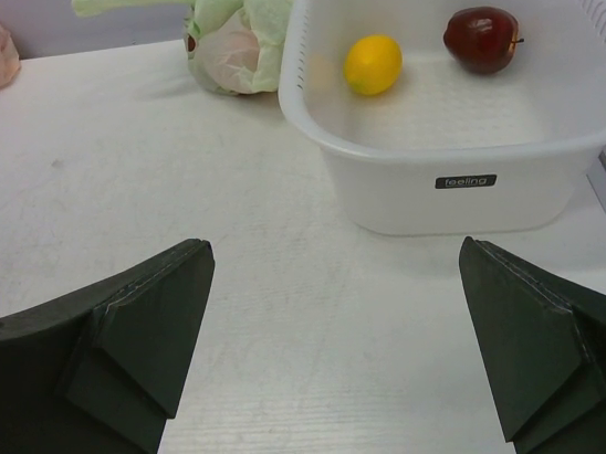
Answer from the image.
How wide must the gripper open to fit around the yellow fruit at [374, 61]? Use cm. 6.7 cm
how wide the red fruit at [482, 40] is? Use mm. 85 mm
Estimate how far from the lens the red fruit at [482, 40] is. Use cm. 50.2 cm
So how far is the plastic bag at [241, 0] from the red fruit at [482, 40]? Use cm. 30.0 cm
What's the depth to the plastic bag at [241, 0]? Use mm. 548 mm
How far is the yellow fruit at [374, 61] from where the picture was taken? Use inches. 19.9 in
